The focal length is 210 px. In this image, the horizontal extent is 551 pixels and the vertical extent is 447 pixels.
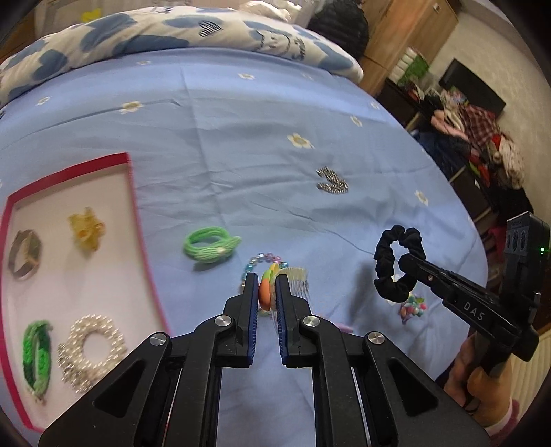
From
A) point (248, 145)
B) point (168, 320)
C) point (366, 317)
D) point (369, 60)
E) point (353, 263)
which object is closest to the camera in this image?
point (168, 320)

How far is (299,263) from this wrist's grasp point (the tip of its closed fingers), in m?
0.10

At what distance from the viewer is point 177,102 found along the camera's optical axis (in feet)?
1.08

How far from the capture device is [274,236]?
0.785ft

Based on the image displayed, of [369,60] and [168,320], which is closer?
[168,320]

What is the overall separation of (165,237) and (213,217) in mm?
57

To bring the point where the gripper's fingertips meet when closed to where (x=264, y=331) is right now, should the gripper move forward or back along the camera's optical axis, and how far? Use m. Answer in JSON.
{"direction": "forward", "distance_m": 0.045}

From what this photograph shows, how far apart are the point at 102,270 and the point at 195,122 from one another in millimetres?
267

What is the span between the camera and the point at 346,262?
0.805 ft

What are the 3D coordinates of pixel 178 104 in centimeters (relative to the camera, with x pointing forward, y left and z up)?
(32.6, 16.3, 22.9)

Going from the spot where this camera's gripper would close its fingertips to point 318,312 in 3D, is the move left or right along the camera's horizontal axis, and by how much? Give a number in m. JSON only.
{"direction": "right", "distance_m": 0.054}

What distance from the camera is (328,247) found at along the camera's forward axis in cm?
25.2

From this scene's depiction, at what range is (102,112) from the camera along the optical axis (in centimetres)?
26.6

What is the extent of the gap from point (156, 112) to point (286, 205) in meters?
0.28

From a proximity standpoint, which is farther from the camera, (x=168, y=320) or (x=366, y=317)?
(x=366, y=317)

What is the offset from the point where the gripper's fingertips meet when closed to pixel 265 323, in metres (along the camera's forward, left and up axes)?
(0.050, 0.000, -0.054)

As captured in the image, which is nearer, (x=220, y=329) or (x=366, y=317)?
(x=220, y=329)

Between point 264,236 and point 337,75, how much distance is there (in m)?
1.07

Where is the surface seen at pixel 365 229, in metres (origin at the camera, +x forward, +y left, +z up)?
(0.291, -0.148, -0.004)

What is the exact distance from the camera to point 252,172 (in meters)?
0.29

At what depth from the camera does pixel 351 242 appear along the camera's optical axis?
267 millimetres

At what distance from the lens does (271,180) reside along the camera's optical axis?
289mm

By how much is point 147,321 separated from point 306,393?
155 mm

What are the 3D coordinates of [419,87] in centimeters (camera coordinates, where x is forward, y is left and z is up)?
(132.9, -151.4, 136.4)

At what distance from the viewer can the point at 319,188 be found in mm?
314

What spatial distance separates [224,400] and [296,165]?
0.32 meters

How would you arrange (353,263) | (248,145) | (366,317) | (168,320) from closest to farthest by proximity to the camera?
(168,320) < (366,317) < (353,263) < (248,145)
